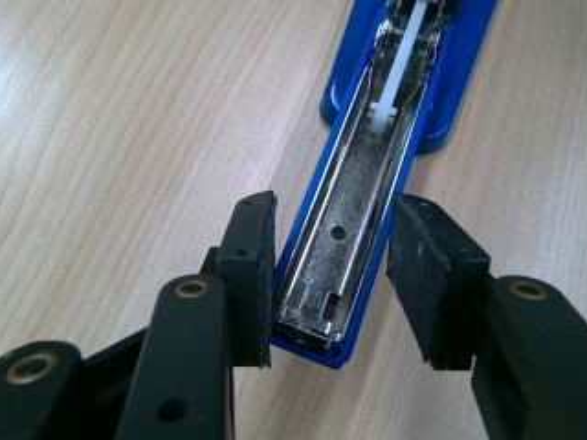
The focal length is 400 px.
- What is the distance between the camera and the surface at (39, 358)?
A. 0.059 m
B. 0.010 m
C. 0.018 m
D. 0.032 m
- A
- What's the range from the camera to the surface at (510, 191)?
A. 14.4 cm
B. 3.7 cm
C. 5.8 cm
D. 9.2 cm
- A
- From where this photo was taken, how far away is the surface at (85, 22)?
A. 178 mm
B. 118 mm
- A
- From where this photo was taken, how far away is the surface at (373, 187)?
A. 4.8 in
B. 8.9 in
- A
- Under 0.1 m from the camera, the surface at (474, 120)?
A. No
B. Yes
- A
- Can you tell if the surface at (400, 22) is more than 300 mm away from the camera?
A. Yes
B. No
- B
